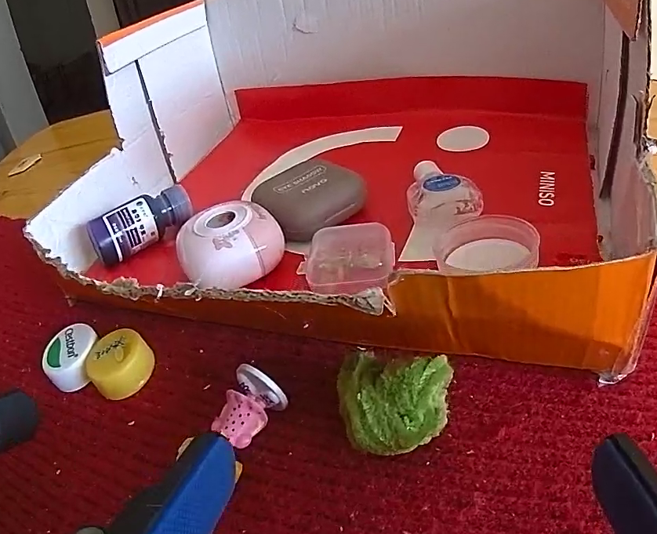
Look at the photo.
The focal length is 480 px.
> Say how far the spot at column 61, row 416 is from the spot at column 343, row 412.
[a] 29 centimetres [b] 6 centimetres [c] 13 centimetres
c
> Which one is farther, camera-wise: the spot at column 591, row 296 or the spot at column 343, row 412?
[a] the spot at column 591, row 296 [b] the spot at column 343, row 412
b
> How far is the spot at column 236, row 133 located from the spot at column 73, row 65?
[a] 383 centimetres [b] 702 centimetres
a
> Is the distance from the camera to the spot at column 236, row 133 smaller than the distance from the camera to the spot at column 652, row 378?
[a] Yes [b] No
b
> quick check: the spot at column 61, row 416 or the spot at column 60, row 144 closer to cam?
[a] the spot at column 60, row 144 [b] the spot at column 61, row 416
b
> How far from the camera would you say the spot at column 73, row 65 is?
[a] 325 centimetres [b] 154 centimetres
a
